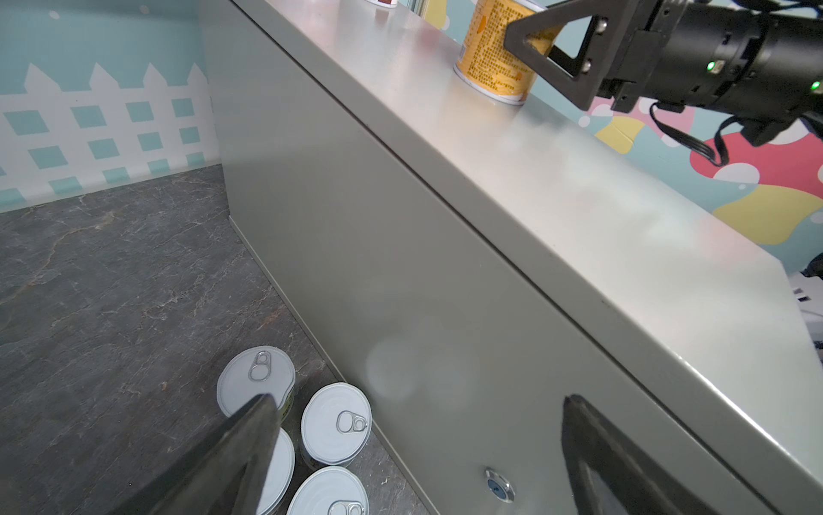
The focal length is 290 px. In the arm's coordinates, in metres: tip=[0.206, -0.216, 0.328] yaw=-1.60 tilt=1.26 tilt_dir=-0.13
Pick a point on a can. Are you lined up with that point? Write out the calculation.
Can: pixel (335, 424)
Going straight down, the gripper lands at: (323, 511)
Gap right in the image ≈ -0.006 m (measured parallel to the ground, though from here the point appears right of the landing spot)
Gap up in the image ≈ 0.063 m
Image right, in the arm's axes = (cos(yaw), sin(yaw)) = (cos(-1.60), sin(-1.60)) = (-0.029, -1.000)
Image up, in the arm's axes = (-sin(yaw), cos(yaw)) = (1.000, -0.029)
Move = gap right · image right + gap up · image up = -0.006 · (-0.029, -1.000) + 0.063 · (1.000, -0.029) = (0.063, 0.004) m
Target = tip + move = (0.206, -0.216) + (0.063, 0.004) = (0.269, -0.212) m
Distance to move = √(0.063² + 0.004²) = 0.063 m
Lined up (within 0.02 m)? 0.063 ≥ 0.02, so no
